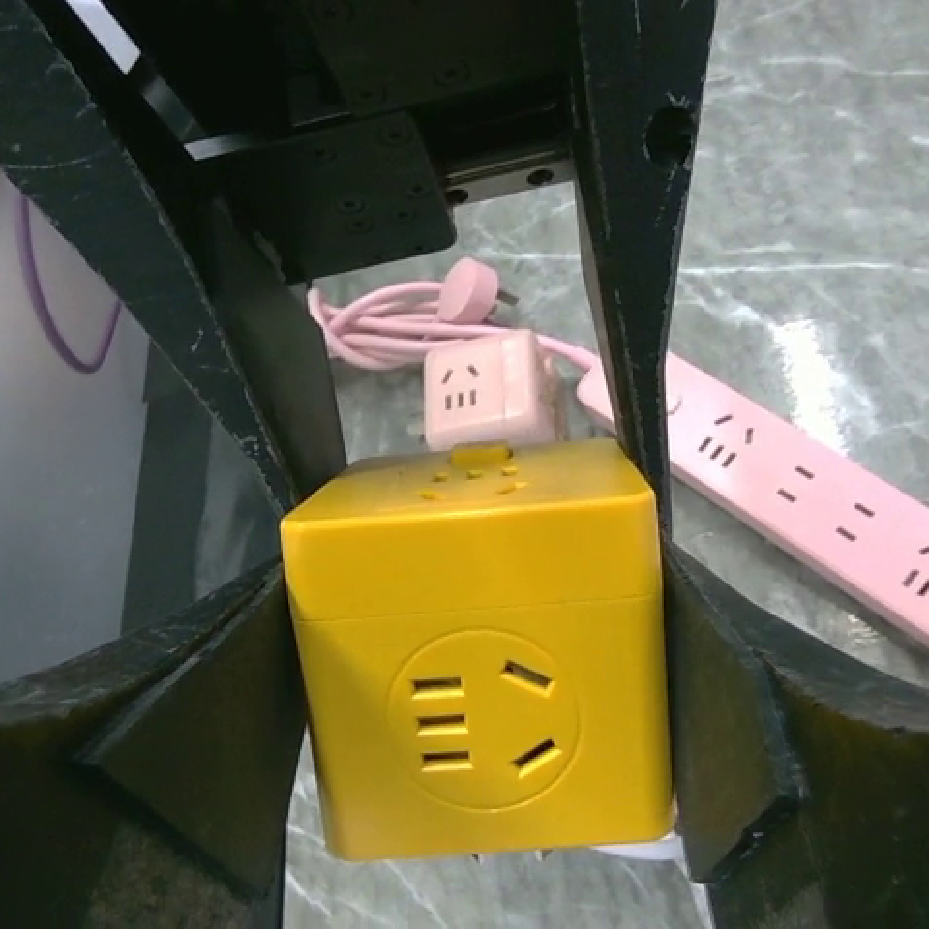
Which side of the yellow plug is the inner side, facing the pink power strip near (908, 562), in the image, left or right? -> right
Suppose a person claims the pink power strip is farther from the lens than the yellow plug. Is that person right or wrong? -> right
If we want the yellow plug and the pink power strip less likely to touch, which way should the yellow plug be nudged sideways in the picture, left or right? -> left
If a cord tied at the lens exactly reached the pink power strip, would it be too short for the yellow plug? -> no
